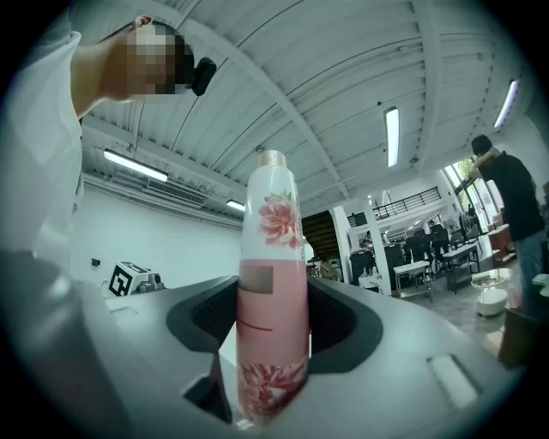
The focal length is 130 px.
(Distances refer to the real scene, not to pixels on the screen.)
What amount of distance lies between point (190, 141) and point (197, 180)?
98.3 cm

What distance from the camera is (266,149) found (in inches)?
73.49

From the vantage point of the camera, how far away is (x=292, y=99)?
117.3 cm

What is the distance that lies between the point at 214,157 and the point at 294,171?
1.460 m

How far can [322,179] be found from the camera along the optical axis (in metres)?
2.666

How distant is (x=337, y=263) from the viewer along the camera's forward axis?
3.711 metres

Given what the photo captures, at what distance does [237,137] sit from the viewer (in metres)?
1.612

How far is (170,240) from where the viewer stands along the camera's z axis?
2.559 metres

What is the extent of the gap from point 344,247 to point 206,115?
4061 millimetres

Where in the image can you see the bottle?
(273, 282)

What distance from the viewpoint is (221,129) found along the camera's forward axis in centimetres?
144.8

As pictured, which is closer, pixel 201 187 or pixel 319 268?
pixel 201 187

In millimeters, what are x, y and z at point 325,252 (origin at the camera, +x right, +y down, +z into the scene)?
(2050, 1493, 4948)

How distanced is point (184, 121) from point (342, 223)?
4.679m

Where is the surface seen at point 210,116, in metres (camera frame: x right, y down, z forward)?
(-0.789, -1.221, 1.253)

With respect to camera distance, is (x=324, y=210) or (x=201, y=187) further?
(x=324, y=210)

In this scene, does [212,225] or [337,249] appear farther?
[337,249]

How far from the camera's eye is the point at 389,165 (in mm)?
1710
